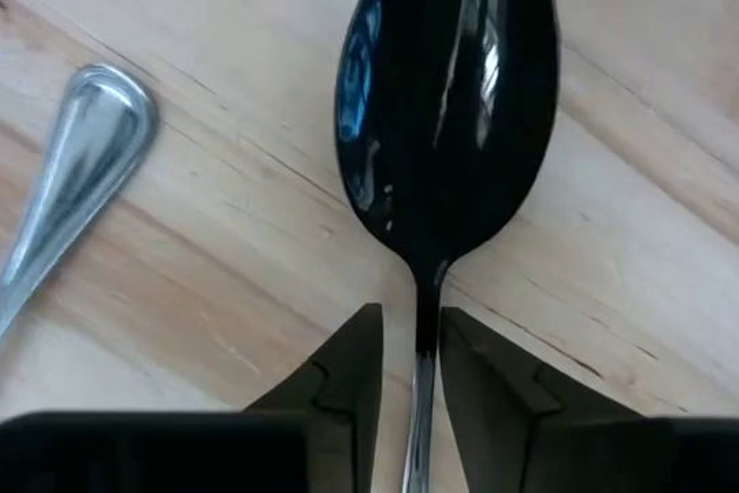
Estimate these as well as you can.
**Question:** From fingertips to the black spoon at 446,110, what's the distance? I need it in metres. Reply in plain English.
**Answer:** Right now, the black spoon at 446,110 is 0.051 metres from the gripper tips.

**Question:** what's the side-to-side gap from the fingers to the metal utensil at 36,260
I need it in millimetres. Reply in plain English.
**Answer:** The side-to-side move that centers the gripper on the metal utensil at 36,260 is 95 millimetres to the left.

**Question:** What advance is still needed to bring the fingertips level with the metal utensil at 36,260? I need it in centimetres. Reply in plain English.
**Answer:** The metal utensil at 36,260 lies ahead of the gripper tips, along the gripper axis, by 0.7 centimetres.

